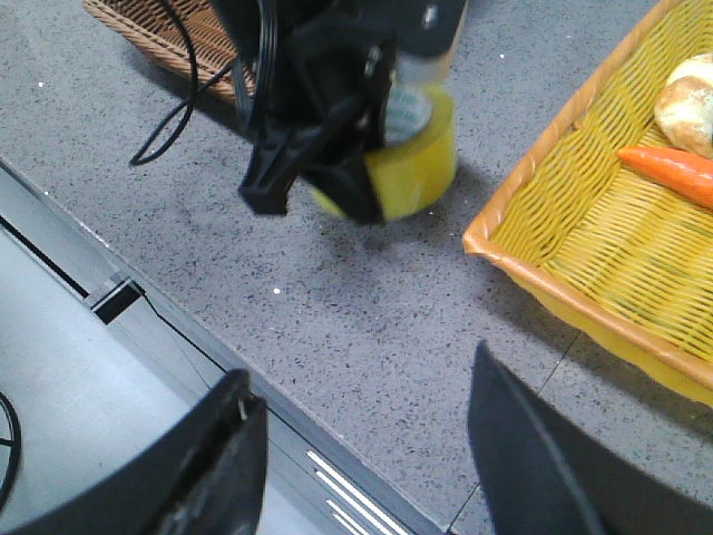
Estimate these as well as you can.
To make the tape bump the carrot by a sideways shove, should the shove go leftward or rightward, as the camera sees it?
Rightward.
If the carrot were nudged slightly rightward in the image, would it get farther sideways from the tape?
Yes.
